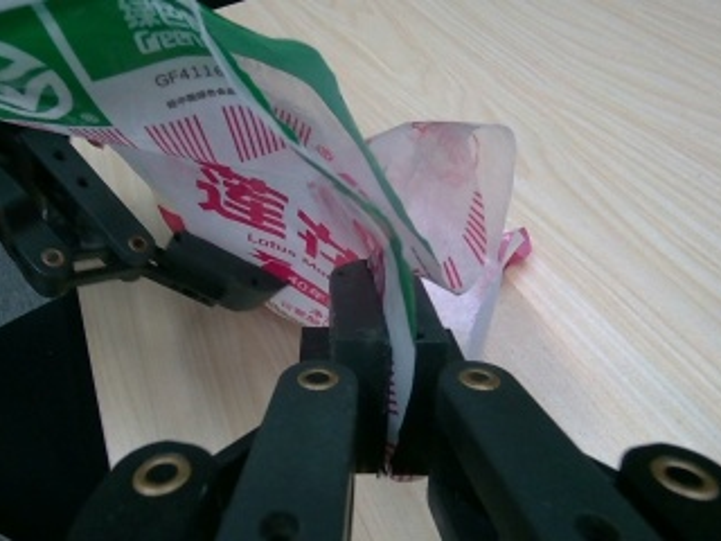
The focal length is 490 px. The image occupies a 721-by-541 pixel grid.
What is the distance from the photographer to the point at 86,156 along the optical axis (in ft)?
0.981

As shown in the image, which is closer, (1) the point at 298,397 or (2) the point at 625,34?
(1) the point at 298,397

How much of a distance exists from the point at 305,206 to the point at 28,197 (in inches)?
3.05

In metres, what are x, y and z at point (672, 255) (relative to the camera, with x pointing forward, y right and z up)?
(0.235, 0.144, 0.007)

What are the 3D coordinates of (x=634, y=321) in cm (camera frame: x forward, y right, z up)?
(21.5, 11.6, -2.2)

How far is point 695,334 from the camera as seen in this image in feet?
0.690

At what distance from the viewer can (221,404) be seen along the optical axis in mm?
199

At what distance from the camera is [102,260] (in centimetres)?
14.5

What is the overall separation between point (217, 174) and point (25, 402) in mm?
243

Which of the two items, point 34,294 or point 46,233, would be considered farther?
point 34,294

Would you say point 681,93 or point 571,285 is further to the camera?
point 681,93

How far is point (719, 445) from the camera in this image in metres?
0.184

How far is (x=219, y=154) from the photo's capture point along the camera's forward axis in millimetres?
129

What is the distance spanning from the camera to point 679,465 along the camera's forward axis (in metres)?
0.061

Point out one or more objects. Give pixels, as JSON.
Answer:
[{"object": "plastic bag", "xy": [303, 170]}]

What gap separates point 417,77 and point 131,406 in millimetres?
266

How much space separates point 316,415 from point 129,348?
0.182 metres

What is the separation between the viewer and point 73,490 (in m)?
0.257
